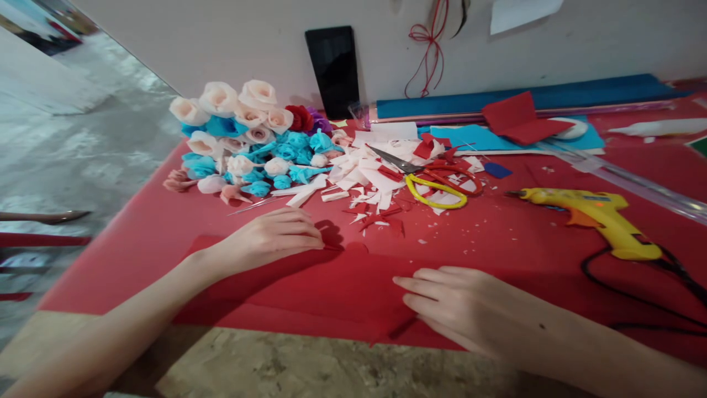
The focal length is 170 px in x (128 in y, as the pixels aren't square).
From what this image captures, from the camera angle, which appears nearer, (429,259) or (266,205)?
(429,259)

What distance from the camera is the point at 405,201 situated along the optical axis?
0.26m

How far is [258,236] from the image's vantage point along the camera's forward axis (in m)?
0.16

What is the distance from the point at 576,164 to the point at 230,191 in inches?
21.43

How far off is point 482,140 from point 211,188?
1.543 ft

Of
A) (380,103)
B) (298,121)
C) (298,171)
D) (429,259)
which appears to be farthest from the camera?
(380,103)

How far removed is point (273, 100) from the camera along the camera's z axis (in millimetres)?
255

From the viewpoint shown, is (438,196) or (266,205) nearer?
(438,196)

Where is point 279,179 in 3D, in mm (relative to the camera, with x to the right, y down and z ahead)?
(-125, -45, 281)

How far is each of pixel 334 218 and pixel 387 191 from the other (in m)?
0.10

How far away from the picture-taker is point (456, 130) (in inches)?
12.44

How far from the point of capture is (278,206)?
27.6 centimetres

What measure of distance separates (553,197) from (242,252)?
1.225 ft

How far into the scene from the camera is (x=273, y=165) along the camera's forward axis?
10.69 inches

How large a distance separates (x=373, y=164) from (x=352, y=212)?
0.11m

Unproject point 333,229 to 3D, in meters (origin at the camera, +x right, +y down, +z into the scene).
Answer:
(-0.033, 0.056, 0.248)

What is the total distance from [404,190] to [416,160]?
74 millimetres

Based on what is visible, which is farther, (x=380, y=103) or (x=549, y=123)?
(x=380, y=103)

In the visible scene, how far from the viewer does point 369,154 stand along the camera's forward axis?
30.2 centimetres

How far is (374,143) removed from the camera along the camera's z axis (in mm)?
326

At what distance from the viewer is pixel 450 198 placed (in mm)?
256

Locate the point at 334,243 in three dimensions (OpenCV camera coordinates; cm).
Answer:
(-3.1, 7.9, 23.7)

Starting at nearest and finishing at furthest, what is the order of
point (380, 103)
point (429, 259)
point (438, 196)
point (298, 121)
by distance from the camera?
point (429, 259)
point (438, 196)
point (298, 121)
point (380, 103)
